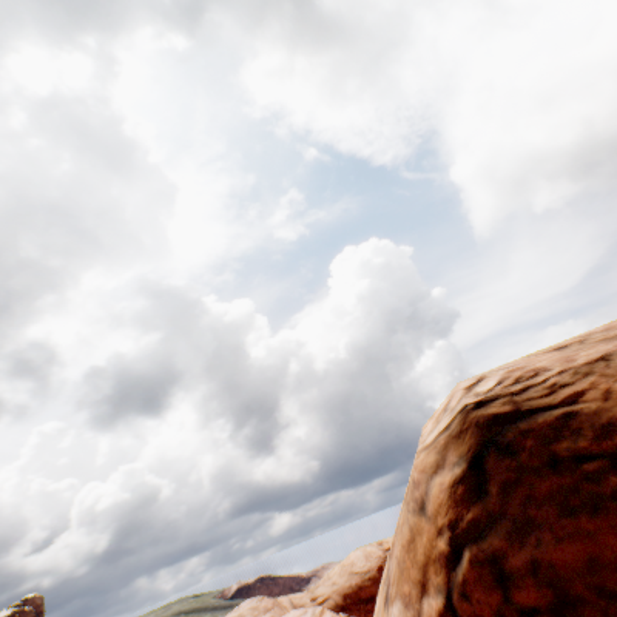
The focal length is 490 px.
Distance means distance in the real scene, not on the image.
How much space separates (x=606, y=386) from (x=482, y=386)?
1.50 m

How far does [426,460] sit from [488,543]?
1123mm

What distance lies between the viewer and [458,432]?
5080 millimetres

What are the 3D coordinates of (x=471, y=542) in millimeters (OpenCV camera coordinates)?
(1478, 2078, 4440)

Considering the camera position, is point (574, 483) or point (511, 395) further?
point (511, 395)

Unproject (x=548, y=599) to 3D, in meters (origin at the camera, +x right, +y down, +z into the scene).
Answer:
(1.92, 2.30, 3.91)

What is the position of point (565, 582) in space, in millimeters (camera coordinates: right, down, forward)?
(2049, 2161, 3873)

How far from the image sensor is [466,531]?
4.51 metres

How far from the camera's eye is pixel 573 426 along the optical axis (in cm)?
451

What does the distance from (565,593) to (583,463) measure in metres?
1.01

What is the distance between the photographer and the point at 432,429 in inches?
237

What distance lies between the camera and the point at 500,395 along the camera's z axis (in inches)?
213

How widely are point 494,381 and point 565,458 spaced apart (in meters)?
1.89

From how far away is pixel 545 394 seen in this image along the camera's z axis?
510 cm

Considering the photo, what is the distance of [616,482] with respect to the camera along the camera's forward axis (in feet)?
13.0

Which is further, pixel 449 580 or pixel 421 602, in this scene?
pixel 421 602

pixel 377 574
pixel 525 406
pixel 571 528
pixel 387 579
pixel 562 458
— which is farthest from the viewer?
pixel 377 574

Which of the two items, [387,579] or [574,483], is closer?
[574,483]

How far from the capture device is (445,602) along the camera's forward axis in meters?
4.61

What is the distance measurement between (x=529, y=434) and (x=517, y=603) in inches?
54.6

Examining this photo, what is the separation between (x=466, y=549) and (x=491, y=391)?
1897 mm

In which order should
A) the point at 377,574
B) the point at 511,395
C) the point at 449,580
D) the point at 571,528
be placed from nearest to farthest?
the point at 571,528
the point at 449,580
the point at 511,395
the point at 377,574

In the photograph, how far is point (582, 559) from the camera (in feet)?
12.7
